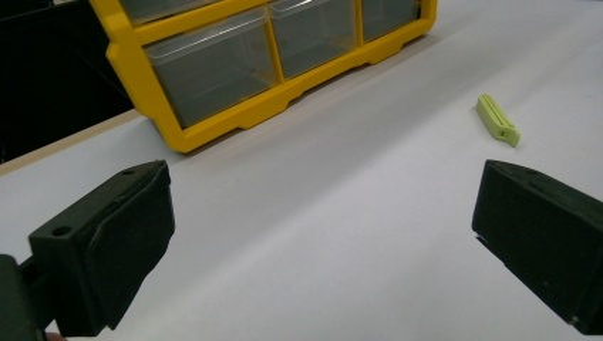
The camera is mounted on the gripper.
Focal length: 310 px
Q1. Say whether the surface at (501, 148) is located less than 20 inches from the camera that shot this.
A. Yes B. No
A1. A. Yes

Q2. Say whether the surface at (379, 104) is located less than 29 inches from the camera that shot this.
A. No B. Yes
A2. B. Yes

Q3. Say whether the surface at (337, 196) is located less than 5 inches from the camera that shot this.
A. Yes B. No
A3. B. No

Q4. Say whether the surface at (57, 297) is located less than 1 inch from the camera that shot this.
A. Yes B. No
A4. B. No

